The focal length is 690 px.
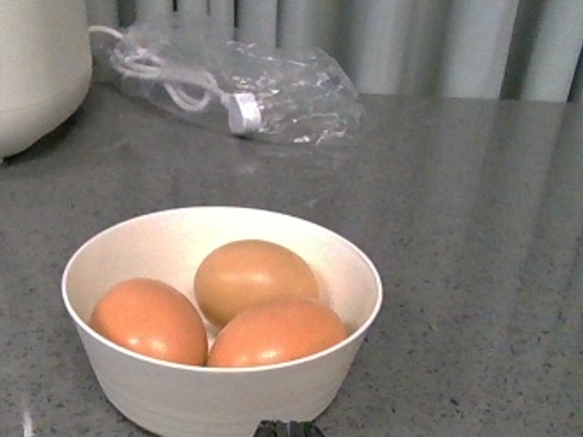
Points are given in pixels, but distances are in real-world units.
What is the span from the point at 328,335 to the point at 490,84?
1.727 feet

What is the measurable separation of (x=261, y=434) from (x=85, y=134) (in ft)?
1.569

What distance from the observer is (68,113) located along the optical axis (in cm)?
50.6

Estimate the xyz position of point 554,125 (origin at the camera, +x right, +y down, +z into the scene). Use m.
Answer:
(0.222, -0.077, 0.625)

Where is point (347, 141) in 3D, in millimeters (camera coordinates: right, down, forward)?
(42, -59, 552)

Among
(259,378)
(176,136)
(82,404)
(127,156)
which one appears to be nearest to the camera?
(259,378)

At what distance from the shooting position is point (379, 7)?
2.210 ft

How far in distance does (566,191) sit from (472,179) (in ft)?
0.199

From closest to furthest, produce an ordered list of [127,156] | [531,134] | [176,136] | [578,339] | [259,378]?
[259,378] → [578,339] → [127,156] → [176,136] → [531,134]

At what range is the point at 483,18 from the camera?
679 mm

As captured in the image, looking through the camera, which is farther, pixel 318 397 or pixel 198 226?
pixel 198 226

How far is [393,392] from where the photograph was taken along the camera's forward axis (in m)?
0.277

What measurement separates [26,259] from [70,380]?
11.0 centimetres

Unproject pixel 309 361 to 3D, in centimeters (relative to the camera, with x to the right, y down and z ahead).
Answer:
(0.5, 4.5, 21.4)

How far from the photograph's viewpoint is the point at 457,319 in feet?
1.087

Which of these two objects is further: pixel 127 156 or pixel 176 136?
pixel 176 136

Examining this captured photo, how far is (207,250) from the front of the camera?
1.004 ft

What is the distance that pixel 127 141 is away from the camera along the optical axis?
20.80 inches

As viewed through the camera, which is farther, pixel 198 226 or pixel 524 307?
pixel 524 307

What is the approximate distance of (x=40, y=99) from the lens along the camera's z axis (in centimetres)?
45.2

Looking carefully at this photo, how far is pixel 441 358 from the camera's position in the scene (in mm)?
301

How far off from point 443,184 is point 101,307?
30.0 centimetres

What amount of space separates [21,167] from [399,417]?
32.5 centimetres
